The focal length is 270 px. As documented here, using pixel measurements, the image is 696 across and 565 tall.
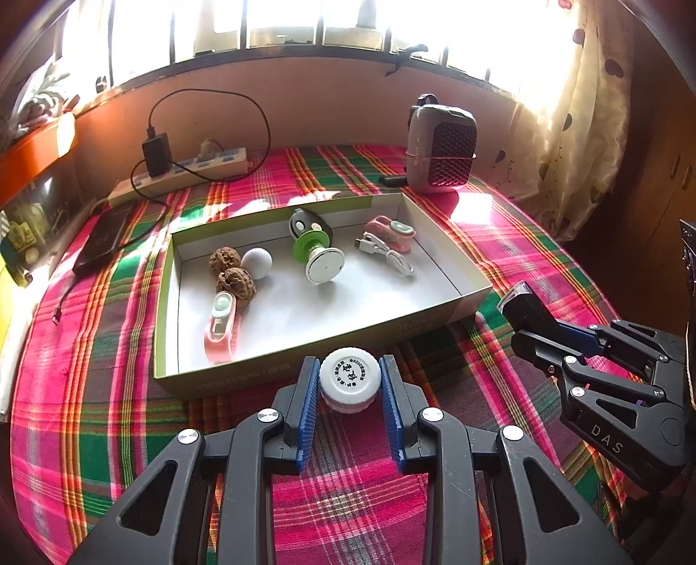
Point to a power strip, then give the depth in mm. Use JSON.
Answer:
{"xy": [182, 172], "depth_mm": 332}

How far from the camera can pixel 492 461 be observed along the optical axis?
0.061 m

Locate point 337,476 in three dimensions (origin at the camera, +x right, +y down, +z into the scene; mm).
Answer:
(-6, 102, 127)

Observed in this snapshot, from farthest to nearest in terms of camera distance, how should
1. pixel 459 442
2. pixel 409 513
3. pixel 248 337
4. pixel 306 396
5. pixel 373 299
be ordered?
pixel 373 299, pixel 248 337, pixel 409 513, pixel 306 396, pixel 459 442

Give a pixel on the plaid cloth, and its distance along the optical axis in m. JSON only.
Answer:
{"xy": [500, 243], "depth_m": 0.298}

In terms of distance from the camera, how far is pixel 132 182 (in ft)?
0.953

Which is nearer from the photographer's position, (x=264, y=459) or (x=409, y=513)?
(x=264, y=459)

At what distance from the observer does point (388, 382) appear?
9.9cm

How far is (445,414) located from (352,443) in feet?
0.280

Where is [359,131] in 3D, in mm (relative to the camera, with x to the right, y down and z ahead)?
(23, -345, 488)

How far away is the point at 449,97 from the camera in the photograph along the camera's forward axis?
1.508 ft

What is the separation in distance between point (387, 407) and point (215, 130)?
53.8 cm

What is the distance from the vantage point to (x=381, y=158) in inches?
18.02

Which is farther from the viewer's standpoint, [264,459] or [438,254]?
[438,254]

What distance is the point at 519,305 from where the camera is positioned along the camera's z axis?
5.89 inches

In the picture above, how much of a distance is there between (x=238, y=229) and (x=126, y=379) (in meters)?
0.165

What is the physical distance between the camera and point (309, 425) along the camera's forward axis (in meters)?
0.084

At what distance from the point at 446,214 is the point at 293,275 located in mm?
222

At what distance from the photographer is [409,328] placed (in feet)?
0.581
